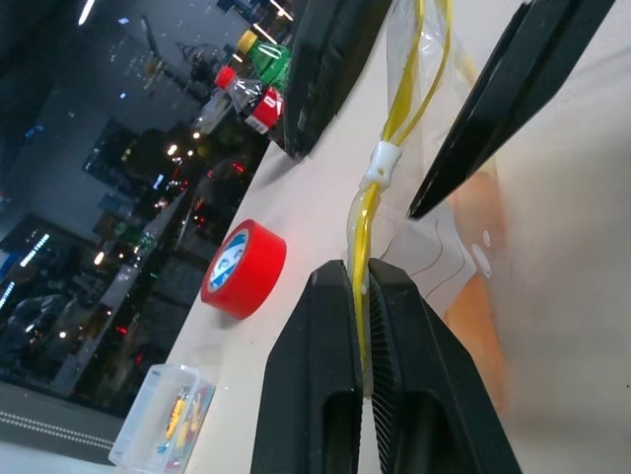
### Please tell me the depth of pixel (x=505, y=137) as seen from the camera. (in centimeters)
8.9 cm, roughly.

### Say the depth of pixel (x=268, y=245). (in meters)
That's 0.430 m.

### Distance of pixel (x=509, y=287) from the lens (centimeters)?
Around 19.0 cm.

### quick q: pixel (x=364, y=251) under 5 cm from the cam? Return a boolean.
False

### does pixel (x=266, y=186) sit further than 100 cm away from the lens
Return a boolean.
False

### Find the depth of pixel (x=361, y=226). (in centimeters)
9.2 cm from the camera.

